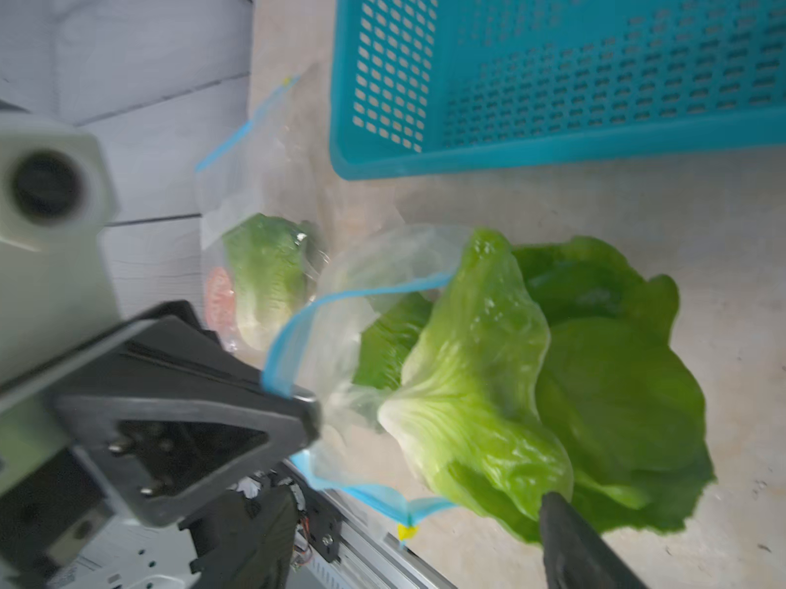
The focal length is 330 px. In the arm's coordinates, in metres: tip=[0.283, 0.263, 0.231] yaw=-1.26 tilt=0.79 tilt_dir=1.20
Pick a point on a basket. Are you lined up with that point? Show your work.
Basket: at (467, 84)
Spot straight below the gripper: (467, 468)
Gap right in the picture ≈ -0.102 m
Gap up in the picture ≈ 0.253 m
Picture right, in the arm's axes = (cos(yaw), sin(yaw)) = (cos(-1.26), sin(-1.26)) = (0.306, -0.952)
Picture up, in the arm's axes = (-sin(yaw), cos(yaw)) = (0.952, 0.306)
Move = gap right · picture right + gap up · picture up = -0.102 · (0.306, -0.952) + 0.253 · (0.952, 0.306) = (0.210, 0.175) m
Target = tip + move = (0.283, 0.263) + (0.210, 0.175) = (0.493, 0.438) m
Distance to move = √(0.210² + 0.175²) = 0.273 m
Lined up (within 0.02 m)? 0.273 ≥ 0.02, so no
